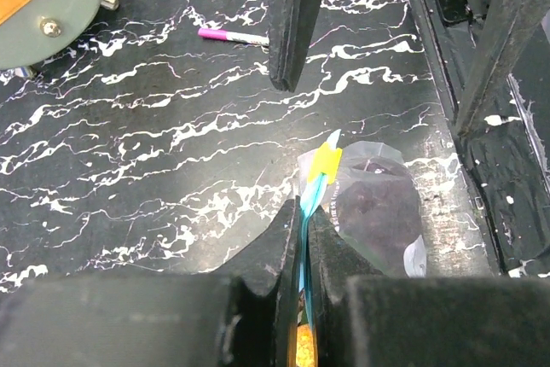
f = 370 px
(1) Does the pink marker lie closer than 20 cm to the tips of the claw? Yes or no?
Solution: no
